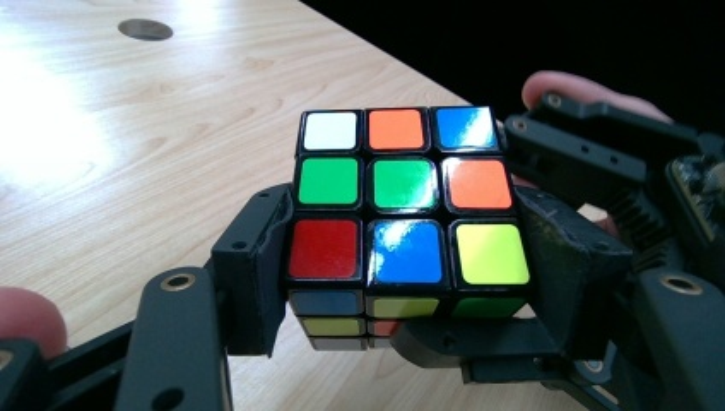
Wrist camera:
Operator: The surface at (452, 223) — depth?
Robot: ~90 millimetres
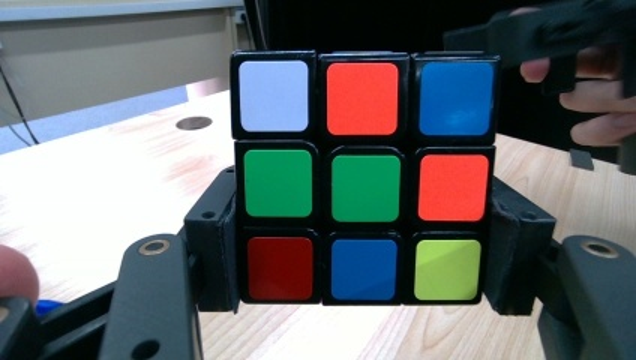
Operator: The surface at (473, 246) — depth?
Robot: ~78 millimetres
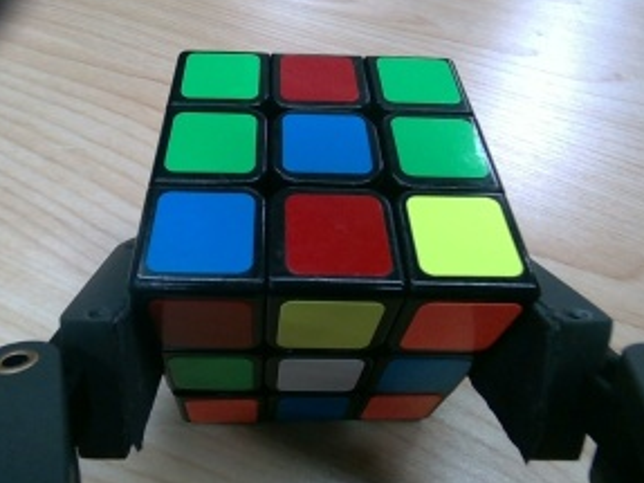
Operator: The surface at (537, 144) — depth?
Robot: ~179 millimetres
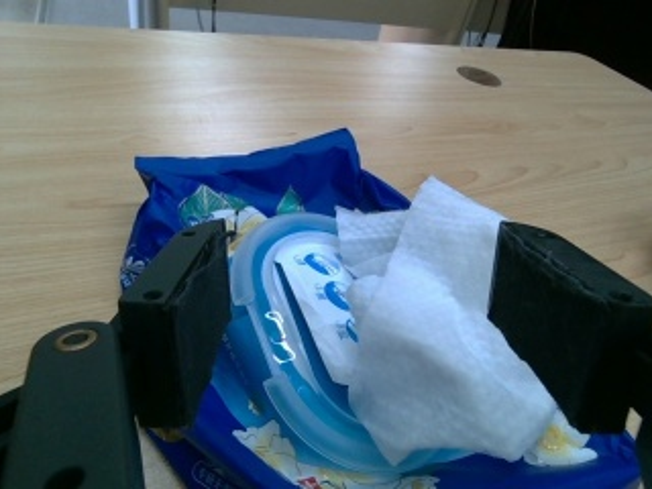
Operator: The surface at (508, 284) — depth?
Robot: ~94 millimetres
